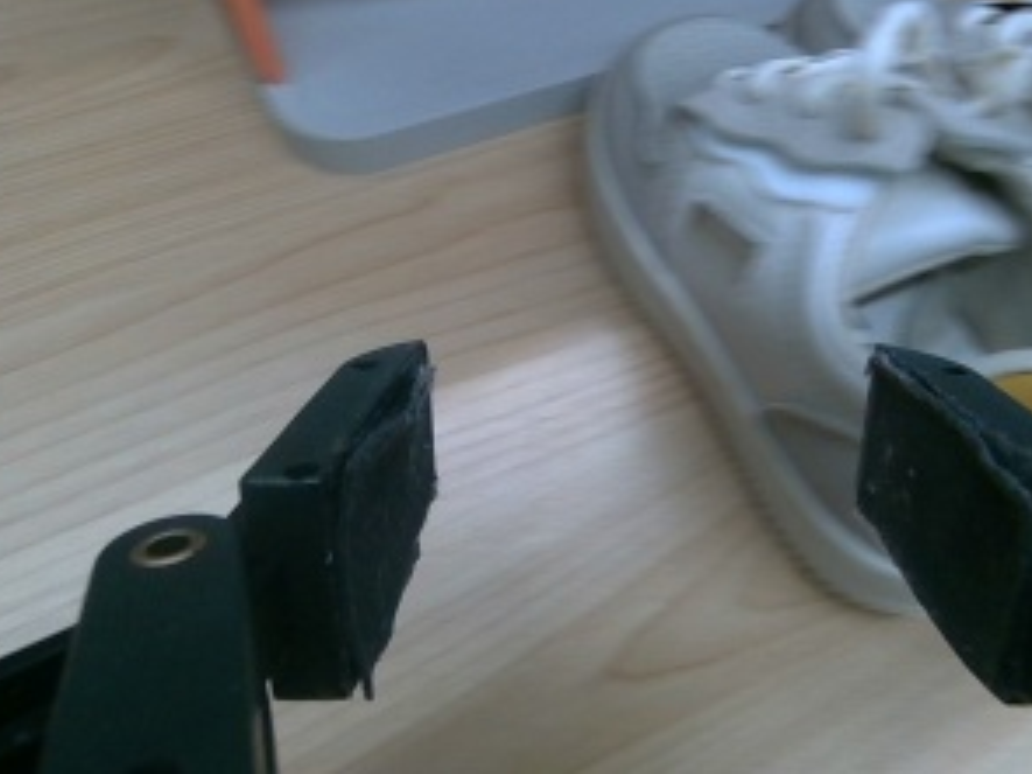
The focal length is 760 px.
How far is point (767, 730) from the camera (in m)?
0.14
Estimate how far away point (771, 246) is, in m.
0.14
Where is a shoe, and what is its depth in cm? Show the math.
Pixel: (827, 222)
Edges: (698, 381), (1028, 143)
Size in the image = √((1028 − 698)² + (381 − 143)²) = 407 px
True size ≈ 7.8 cm
Depth = focal length × true size / size in the image = 760 × 7.8 / 407 = 14.6 cm
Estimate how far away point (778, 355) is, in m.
0.14
